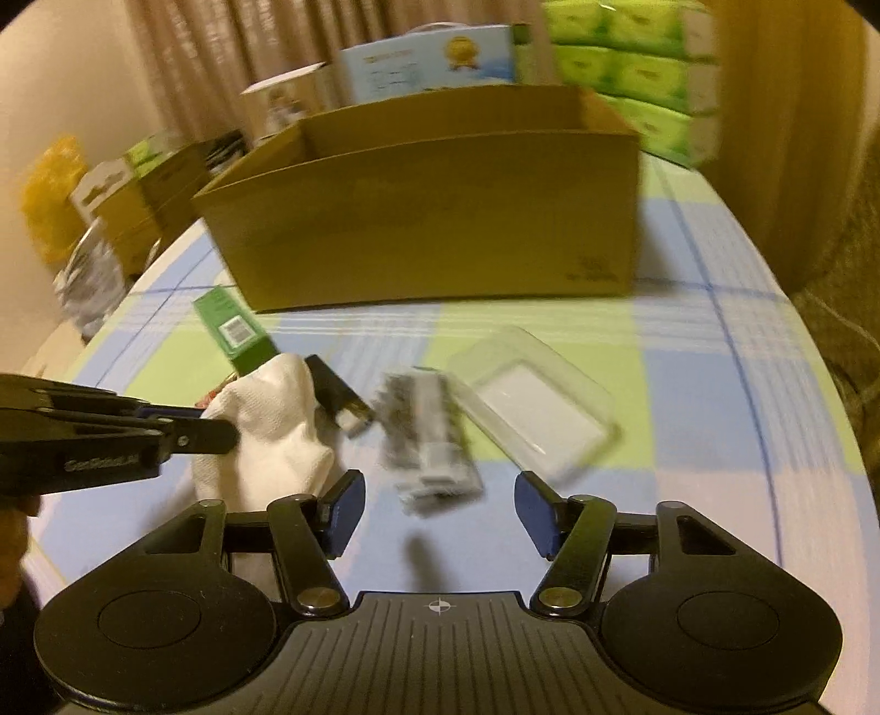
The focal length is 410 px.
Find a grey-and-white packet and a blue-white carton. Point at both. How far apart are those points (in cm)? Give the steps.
Grey-and-white packet: at (429, 440), depth ≈ 20.8 cm
Blue-white carton: at (434, 60), depth ≈ 46.2 cm
Difference across the image ≈ 49.0 cm
Depth difference = 46.2 - 20.8 = 25.4 cm
Straight-line distance = sqrt(difference across the image^2 + depth difference^2) = sqrt(49.0^2 + 25.4^2) = 55.2 cm
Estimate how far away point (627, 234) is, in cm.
25.1
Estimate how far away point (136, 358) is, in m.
0.36
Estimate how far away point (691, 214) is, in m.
0.37
